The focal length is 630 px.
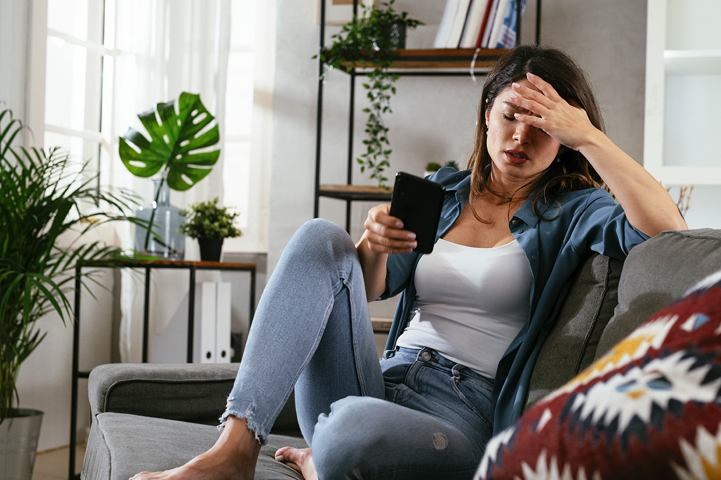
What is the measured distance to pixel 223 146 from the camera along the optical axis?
2.59 meters

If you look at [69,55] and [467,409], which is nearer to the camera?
[467,409]

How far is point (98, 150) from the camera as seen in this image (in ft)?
8.67

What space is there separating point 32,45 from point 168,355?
1212 millimetres

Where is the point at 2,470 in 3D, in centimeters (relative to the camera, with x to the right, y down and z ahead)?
(-99, 64, 175)

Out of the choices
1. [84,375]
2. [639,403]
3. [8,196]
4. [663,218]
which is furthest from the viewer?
[84,375]

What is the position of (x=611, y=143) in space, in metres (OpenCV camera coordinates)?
(0.42, -0.16, 1.05)

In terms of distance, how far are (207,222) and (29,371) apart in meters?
0.82

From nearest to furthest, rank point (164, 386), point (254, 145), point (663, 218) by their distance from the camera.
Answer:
1. point (663, 218)
2. point (164, 386)
3. point (254, 145)

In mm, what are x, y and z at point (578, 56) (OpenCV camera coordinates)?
(792, -667, 2295)

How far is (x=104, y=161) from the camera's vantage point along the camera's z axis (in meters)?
2.66

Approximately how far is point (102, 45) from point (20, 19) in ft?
1.56

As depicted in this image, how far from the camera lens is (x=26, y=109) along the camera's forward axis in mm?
2207

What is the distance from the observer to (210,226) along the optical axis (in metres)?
2.28

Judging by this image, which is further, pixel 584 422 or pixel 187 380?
pixel 187 380

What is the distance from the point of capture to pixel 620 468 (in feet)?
1.35

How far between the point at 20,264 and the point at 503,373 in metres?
1.40

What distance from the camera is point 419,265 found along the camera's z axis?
1.20 metres

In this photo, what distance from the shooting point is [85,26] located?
8.39ft

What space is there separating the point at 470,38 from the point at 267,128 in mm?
972

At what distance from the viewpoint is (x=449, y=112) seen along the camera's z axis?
2469 millimetres

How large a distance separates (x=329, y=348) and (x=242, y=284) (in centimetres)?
178

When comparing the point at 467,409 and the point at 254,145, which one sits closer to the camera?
the point at 467,409
